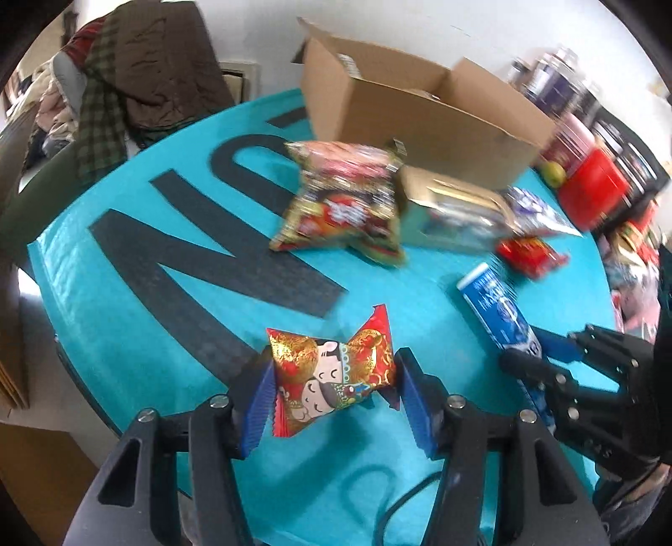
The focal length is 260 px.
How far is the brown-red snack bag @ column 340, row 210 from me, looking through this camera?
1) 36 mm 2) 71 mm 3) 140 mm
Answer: 3
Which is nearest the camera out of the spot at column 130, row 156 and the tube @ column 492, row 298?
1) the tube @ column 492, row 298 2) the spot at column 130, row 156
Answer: 1
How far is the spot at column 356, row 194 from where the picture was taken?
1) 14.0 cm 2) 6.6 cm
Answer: 1
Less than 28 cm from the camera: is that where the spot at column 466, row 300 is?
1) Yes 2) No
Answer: 1
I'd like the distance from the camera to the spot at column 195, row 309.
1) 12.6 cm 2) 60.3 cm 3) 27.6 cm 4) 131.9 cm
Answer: 1
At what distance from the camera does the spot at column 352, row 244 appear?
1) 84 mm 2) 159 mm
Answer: 2
